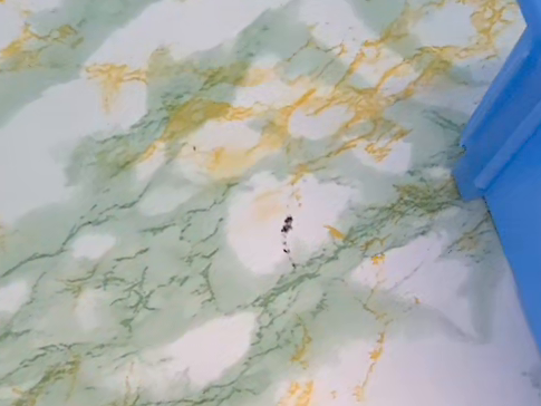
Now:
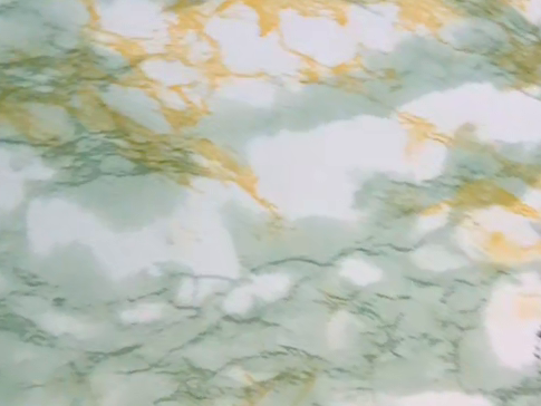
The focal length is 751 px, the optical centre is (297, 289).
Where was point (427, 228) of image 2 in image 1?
[147, 173]
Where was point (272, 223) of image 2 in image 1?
out of view
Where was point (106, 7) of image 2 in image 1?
out of view
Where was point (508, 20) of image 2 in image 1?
out of view
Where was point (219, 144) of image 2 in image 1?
out of view
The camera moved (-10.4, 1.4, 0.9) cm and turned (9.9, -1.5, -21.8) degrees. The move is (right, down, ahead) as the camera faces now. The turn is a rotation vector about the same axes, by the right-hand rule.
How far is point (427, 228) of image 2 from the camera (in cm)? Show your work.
Same point in image 1: (147, 173)
Lens distortion: small, but non-square pixels can throw off triangulation
Estimated depth ≈ 33.1 cm
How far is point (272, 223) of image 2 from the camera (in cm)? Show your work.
Same point in image 1: out of view, so can't triangulate
Estimated depth ≈ 31.7 cm
